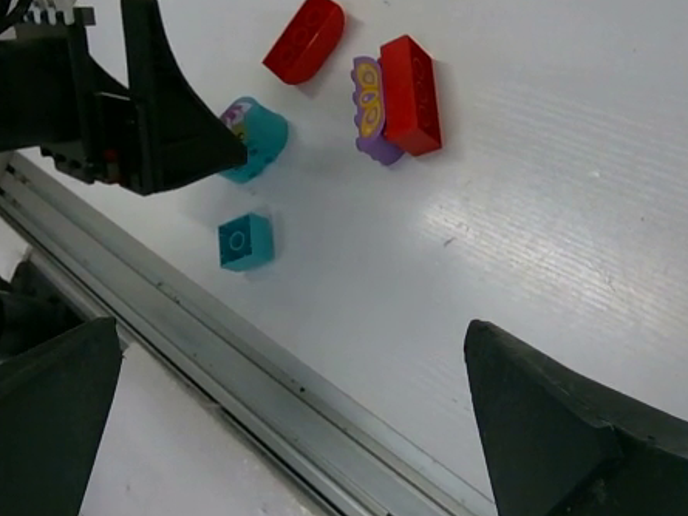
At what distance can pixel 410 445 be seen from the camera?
34.1 centimetres

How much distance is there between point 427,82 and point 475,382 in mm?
262

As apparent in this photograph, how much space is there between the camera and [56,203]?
24.20 inches

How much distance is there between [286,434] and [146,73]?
241 mm

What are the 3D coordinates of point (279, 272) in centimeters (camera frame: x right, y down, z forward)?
(-4.5, 1.0, 41.5)

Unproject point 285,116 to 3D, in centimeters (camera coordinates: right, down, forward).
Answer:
(-4.3, -10.3, 44.2)

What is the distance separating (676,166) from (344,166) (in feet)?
0.632

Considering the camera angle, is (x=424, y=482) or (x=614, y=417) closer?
(x=614, y=417)

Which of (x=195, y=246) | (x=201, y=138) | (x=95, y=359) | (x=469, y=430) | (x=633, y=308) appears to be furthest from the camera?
(x=195, y=246)

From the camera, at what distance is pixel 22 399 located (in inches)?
3.87

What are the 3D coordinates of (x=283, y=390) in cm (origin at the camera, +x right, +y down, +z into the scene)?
(-4.1, 8.9, 40.6)

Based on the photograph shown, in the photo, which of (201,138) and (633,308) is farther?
(201,138)

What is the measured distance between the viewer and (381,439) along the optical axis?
13.91 inches

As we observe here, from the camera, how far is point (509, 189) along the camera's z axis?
33.5 centimetres

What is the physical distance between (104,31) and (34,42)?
1.203ft

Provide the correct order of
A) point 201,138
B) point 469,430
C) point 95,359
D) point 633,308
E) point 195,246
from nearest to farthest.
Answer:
point 95,359
point 633,308
point 469,430
point 201,138
point 195,246

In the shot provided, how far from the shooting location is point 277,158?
43.8cm

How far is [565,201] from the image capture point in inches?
12.49

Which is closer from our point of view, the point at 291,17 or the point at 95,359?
the point at 95,359

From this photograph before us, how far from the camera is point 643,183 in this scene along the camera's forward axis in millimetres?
298

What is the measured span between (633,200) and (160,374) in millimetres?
339

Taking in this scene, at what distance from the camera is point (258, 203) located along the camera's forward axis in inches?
17.29

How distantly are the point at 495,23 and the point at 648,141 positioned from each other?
0.117 meters
